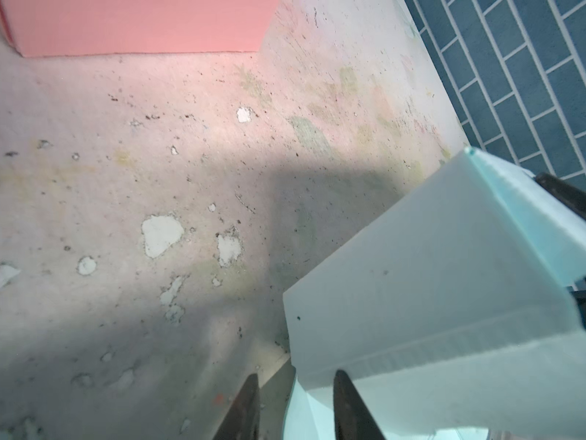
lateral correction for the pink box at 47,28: left
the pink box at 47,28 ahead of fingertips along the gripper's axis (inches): 3
